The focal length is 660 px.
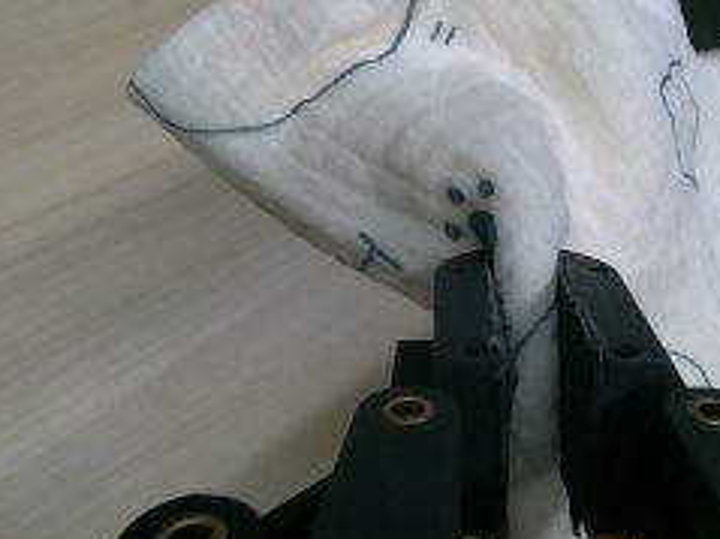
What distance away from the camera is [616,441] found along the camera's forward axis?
72 mm

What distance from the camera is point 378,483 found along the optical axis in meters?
0.06

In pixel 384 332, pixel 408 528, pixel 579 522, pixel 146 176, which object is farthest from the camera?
pixel 146 176

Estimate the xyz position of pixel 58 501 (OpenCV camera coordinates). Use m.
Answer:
(-0.092, 0.072, 0.219)

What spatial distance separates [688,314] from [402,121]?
0.266ft

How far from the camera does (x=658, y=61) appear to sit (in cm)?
11.4

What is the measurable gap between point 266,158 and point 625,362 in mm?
61

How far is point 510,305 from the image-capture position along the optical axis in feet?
0.30

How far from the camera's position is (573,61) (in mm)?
108

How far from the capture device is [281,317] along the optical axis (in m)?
0.26

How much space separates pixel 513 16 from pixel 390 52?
2.5 cm

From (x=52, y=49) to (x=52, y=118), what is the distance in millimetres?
40

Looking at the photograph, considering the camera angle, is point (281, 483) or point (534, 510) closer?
point (534, 510)

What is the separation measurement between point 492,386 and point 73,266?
219 millimetres

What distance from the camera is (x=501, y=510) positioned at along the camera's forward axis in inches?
3.11

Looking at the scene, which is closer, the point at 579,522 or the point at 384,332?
the point at 579,522

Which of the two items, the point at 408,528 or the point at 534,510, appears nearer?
the point at 408,528

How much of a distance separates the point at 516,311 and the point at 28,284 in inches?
8.41

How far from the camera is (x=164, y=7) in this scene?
0.33 m

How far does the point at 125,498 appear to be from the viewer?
221 mm

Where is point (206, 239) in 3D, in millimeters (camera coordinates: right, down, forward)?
(-59, -12, 270)

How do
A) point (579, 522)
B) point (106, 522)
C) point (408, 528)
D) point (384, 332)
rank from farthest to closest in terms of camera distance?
point (384, 332), point (106, 522), point (579, 522), point (408, 528)

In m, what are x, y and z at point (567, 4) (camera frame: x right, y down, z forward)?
(0.036, -0.046, 0.108)
